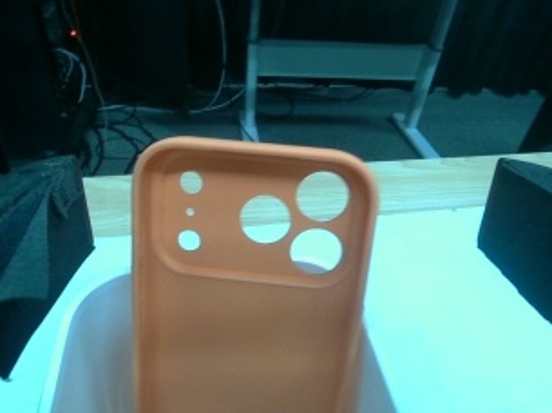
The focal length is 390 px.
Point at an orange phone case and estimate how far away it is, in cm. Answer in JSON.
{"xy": [254, 287], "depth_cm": 13.5}
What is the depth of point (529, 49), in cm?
207.2
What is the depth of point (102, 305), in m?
0.15
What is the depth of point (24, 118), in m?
1.21
